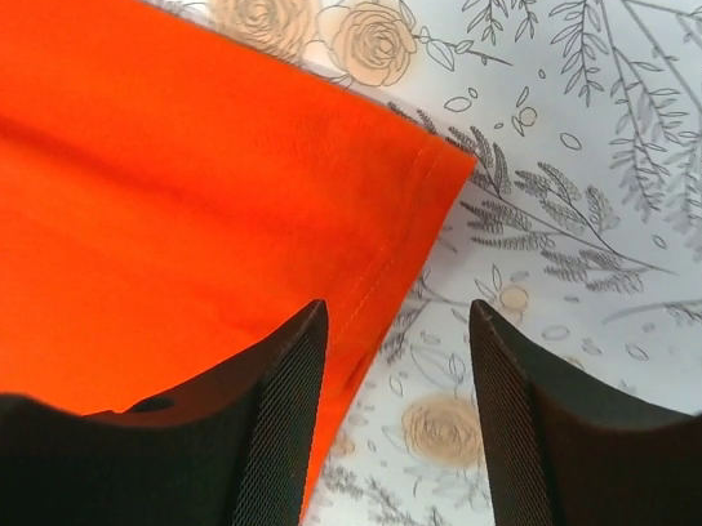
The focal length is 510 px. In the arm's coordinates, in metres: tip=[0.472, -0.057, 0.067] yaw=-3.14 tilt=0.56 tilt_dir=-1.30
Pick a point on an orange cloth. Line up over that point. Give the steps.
Orange cloth: pixel (187, 188)
Where the gripper would land: (418, 256)
Gap right in the image ≈ -0.092 m
Gap up in the image ≈ 0.023 m
Image right, in the arm's axes = (cos(yaw), sin(yaw)) = (cos(-3.14), sin(-3.14)) = (-1.000, -0.002)
Image up, in the arm's axes = (-sin(yaw), cos(yaw)) = (0.002, -1.000)
Move = gap right * image right + gap up * image up = -0.092 * (-1.000, -0.002) + 0.023 * (0.002, -1.000) = (0.092, -0.023) m
New position = tip + move = (0.472, -0.057) + (0.092, -0.023) = (0.564, -0.080) m
Length of the move = sqrt(0.092^2 + (-0.023)^2) = 0.095 m
Already lined up (within 0.02 m)? 0.095 >= 0.02, so no
